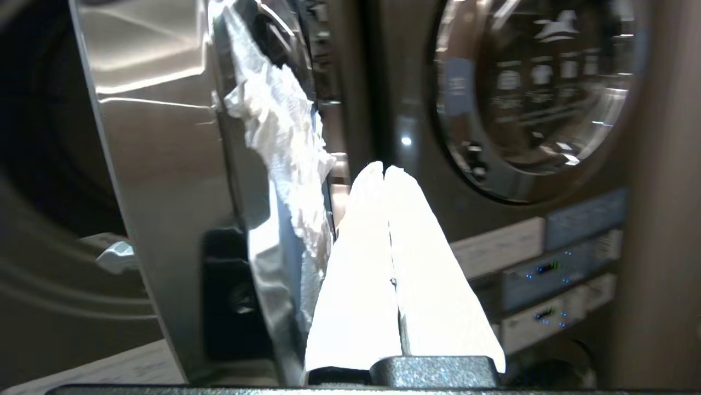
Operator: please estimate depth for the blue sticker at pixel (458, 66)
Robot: 61 centimetres
